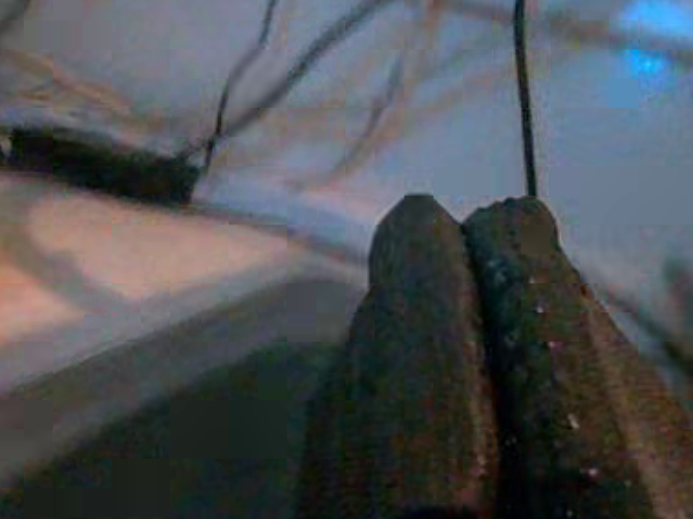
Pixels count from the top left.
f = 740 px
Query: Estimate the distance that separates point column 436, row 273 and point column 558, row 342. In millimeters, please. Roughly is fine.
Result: Approximately 14 millimeters
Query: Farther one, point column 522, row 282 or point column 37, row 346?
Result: Point column 37, row 346
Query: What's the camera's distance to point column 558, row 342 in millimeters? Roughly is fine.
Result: Approximately 66 millimeters
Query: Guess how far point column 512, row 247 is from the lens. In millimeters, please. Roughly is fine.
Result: Approximately 79 millimeters
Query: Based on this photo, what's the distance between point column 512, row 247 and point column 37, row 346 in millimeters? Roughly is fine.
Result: Approximately 292 millimeters
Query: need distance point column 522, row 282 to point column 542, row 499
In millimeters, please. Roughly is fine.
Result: Approximately 22 millimeters
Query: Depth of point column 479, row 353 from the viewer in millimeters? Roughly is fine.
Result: Approximately 67 millimeters
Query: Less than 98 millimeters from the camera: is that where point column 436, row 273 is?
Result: Yes
